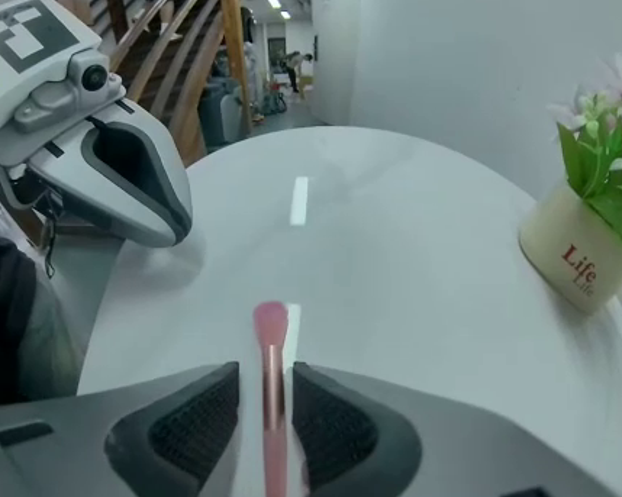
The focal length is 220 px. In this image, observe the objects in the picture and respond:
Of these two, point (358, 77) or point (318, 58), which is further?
point (318, 58)

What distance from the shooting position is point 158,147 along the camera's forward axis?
0.123 meters

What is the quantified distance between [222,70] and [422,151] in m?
2.561

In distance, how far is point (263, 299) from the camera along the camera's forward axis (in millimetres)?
135

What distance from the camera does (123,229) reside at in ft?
0.329

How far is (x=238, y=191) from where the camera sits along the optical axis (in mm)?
219

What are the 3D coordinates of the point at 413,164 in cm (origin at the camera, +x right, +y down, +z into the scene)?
(14.4, -11.4, 29.0)

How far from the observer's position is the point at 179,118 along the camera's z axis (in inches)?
43.38

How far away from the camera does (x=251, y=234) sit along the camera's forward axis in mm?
176

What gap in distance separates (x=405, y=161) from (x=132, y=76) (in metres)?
1.317

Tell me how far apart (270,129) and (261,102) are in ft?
2.152

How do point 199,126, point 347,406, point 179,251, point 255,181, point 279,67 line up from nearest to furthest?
point 347,406
point 179,251
point 255,181
point 199,126
point 279,67

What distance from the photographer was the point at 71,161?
3.02 inches

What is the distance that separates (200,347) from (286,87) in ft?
14.231

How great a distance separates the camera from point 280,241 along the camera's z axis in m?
0.172

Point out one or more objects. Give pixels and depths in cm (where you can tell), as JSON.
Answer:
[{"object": "flower pot", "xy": [589, 249]}, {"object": "pink makeup brush", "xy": [271, 418], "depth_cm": 8.9}]

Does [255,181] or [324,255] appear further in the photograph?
[255,181]

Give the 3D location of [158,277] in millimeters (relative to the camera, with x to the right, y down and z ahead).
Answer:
(-113, 22, 138)
